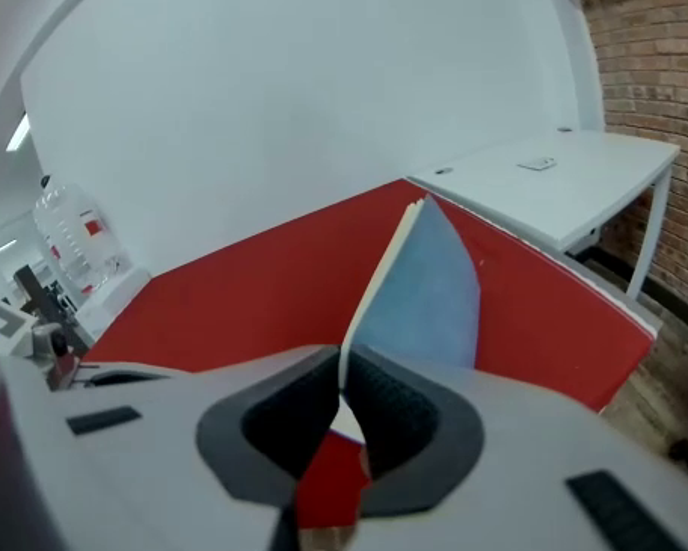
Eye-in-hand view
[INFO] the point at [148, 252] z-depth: 32.5 inches.
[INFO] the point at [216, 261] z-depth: 29.1 inches.
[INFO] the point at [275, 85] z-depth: 22.3 inches.
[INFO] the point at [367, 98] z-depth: 24.4 inches.
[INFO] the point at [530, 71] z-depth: 22.1 inches.
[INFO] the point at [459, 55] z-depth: 21.3 inches.
